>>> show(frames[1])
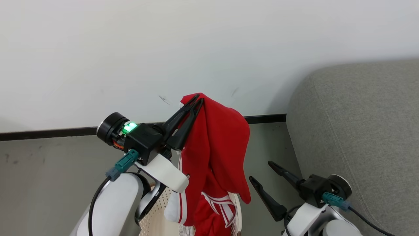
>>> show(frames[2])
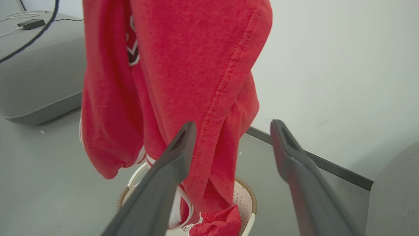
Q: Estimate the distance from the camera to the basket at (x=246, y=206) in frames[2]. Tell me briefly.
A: Looks like 444 mm.
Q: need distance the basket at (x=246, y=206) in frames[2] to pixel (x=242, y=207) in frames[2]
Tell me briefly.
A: Roughly 22 mm.
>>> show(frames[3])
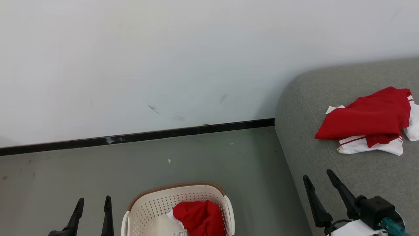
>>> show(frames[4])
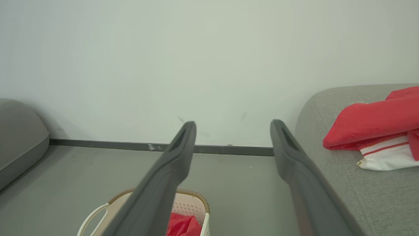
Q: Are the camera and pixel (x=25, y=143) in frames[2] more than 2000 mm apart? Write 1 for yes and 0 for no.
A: 0
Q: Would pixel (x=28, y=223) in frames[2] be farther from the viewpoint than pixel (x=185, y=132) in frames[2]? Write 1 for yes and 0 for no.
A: 1
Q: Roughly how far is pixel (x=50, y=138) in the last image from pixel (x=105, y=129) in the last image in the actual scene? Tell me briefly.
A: That's roughly 462 mm.
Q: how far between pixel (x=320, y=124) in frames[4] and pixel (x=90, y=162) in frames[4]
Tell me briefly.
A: I'd say 1009 mm.
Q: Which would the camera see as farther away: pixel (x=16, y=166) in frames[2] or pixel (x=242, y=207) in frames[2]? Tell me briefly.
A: It's pixel (x=16, y=166) in frames[2].
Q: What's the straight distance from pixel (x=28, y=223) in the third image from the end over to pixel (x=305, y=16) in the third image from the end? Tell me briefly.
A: Roughly 974 mm in a straight line.
